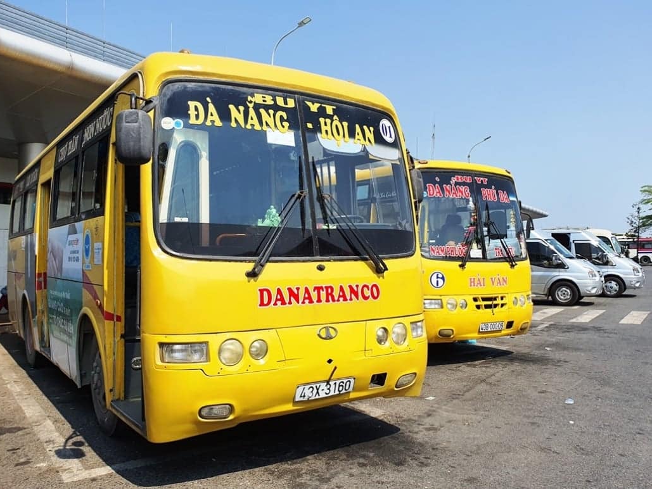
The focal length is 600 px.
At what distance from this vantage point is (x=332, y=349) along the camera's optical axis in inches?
174

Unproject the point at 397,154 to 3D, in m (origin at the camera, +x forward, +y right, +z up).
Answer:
(5.33, 0.64, 0.80)

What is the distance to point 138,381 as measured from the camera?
4.79 meters

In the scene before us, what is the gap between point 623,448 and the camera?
16.1 ft

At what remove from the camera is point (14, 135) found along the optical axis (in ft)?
53.8

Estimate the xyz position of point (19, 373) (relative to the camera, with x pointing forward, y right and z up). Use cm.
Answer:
(854, -432, -182)

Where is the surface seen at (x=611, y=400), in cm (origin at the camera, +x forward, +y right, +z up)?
(651, 312, -170)

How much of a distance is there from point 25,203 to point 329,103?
21.8 feet

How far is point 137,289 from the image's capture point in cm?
461

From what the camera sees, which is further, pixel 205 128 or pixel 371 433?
pixel 371 433

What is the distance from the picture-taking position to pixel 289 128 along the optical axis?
4.64m

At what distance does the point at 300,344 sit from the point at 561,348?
7200 mm

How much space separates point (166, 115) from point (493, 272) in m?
5.71

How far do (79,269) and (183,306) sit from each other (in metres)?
2.23

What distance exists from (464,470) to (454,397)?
2331 mm

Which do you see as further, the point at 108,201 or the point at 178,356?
the point at 108,201

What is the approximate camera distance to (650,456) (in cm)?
472

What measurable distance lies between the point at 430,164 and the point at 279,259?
16.5 feet

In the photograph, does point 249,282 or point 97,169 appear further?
point 97,169

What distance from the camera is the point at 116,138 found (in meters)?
3.96

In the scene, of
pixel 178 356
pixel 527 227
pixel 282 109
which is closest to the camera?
pixel 178 356

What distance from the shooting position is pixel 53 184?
733cm

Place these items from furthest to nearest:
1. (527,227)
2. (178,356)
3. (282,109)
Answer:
(527,227) > (282,109) > (178,356)
